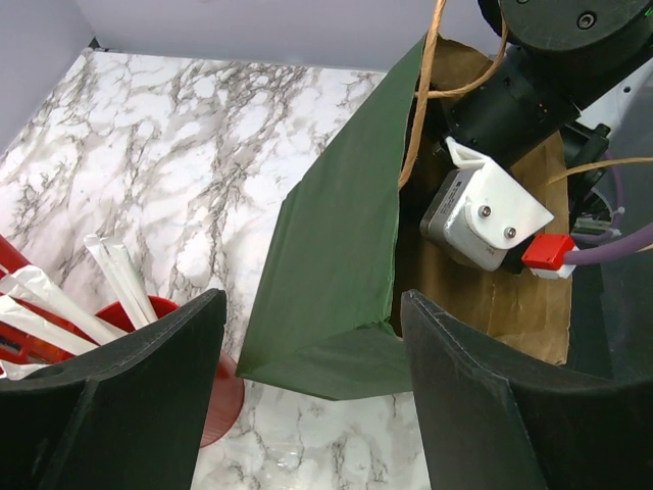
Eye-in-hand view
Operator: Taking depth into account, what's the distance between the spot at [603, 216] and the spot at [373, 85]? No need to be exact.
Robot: About 39 cm.
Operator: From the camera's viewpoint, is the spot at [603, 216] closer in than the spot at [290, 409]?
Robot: No.
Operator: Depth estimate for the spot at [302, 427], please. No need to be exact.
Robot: About 41 cm.
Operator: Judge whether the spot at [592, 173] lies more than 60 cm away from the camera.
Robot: No.
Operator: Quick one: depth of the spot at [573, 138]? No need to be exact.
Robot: About 39 cm.
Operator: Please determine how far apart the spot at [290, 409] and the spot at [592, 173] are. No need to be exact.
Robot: About 39 cm.
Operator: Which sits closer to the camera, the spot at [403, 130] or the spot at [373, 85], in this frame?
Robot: The spot at [403, 130].
